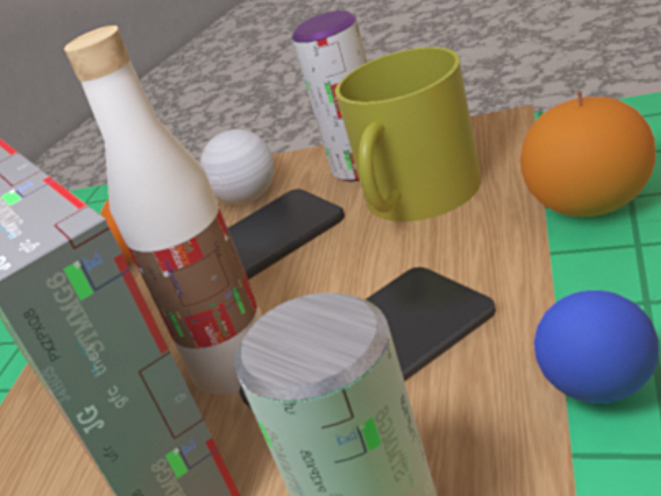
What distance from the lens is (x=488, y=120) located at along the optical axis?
0.712 meters

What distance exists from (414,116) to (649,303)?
0.195 meters

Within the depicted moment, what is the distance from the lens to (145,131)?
1.366 feet

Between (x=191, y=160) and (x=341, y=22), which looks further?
(x=341, y=22)

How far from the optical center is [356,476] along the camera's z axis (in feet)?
1.066

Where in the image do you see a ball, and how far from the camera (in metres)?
(237, 166), 0.663 metres

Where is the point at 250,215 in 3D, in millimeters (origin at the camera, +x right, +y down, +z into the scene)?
(-69, -28, 669)

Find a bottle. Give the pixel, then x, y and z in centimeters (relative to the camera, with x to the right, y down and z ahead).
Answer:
[168, 217], at (-8.9, -1.7, 42.6)

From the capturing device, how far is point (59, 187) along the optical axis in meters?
0.358

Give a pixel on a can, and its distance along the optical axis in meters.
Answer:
(341,429), 0.310 meters

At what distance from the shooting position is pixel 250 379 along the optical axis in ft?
1.029

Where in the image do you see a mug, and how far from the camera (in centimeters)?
(410, 134), 56.9 centimeters

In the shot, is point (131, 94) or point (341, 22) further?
point (341, 22)

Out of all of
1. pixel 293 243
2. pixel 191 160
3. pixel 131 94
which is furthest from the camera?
pixel 293 243

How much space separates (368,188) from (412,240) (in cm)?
5.7

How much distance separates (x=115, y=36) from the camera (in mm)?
395

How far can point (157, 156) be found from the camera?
16.53 inches

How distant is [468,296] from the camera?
505mm

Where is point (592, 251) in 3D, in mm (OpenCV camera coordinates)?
(164, 3, 526)

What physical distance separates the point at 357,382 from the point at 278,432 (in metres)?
0.042

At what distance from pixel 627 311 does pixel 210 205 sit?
0.222 metres
